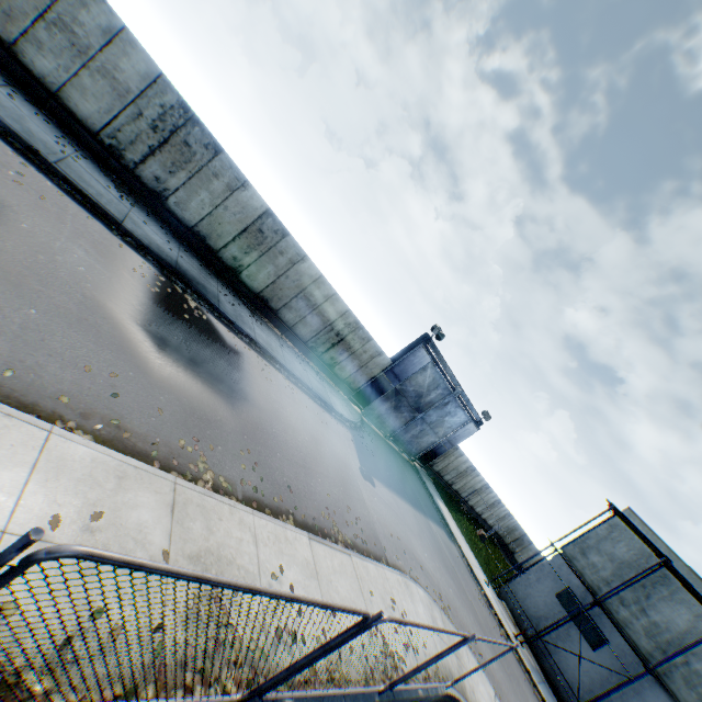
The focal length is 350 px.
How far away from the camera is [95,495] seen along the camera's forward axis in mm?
4496

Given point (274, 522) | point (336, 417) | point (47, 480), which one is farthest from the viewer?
point (336, 417)

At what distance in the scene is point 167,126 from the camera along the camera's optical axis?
11.4 meters

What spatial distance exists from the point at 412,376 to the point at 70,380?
18504 mm

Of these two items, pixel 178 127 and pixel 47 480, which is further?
pixel 178 127

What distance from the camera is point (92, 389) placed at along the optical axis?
5754 mm

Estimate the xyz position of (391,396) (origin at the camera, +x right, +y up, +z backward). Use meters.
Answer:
(2.56, -2.91, -22.41)

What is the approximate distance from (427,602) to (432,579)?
2836 millimetres

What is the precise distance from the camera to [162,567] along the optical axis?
2234 millimetres

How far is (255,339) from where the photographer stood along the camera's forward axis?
13.5 metres

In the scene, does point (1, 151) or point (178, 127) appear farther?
point (178, 127)

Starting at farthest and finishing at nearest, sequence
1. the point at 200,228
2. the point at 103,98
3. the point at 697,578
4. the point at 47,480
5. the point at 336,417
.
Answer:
the point at 697,578 > the point at 336,417 > the point at 200,228 > the point at 103,98 > the point at 47,480

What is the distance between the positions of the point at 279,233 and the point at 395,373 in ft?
35.2

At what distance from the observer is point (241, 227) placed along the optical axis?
13914mm

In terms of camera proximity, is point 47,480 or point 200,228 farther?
point 200,228

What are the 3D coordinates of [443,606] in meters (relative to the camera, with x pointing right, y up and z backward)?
(3.53, -9.72, -13.38)

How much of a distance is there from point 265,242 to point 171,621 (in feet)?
42.4

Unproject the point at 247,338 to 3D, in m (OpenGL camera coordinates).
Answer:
(-3.95, 0.48, -13.36)

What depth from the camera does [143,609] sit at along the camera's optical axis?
412 cm

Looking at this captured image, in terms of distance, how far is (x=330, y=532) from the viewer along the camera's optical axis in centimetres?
951

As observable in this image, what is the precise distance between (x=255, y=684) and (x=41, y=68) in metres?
15.3

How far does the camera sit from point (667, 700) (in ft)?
57.7

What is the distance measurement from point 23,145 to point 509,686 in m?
23.9
